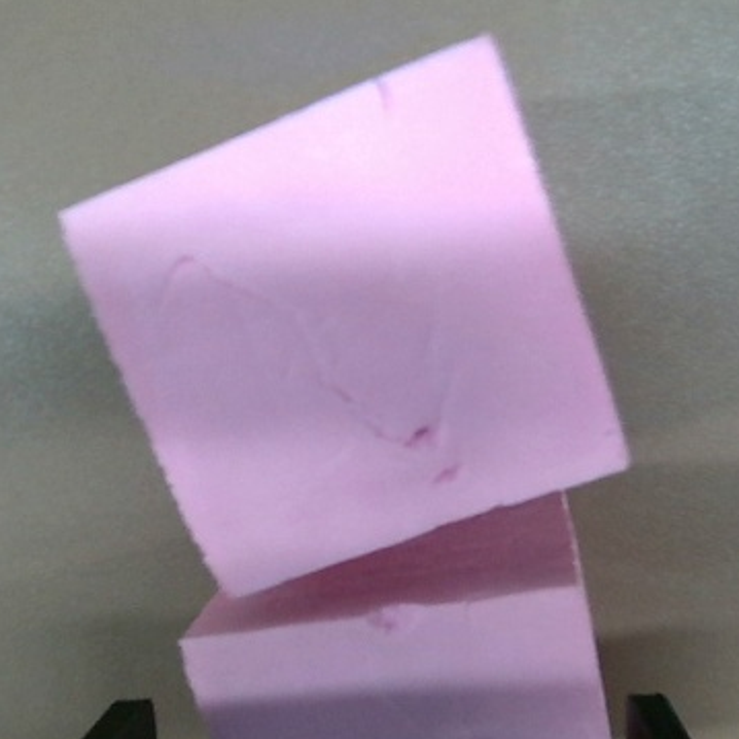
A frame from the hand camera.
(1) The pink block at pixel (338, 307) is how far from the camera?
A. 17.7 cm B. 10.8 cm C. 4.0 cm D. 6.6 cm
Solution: B
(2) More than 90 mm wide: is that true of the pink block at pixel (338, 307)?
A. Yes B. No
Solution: B
